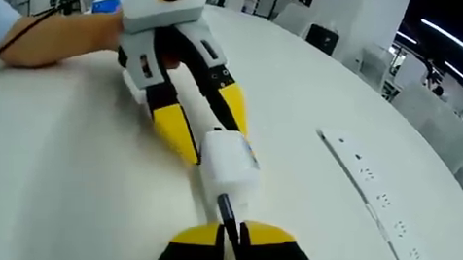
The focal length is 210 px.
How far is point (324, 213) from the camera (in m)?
0.166
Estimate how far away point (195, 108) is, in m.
0.239
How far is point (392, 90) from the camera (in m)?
1.750
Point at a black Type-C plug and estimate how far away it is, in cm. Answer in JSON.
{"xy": [226, 209], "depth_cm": 12.8}
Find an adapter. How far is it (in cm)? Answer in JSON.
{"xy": [229, 165], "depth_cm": 13.7}
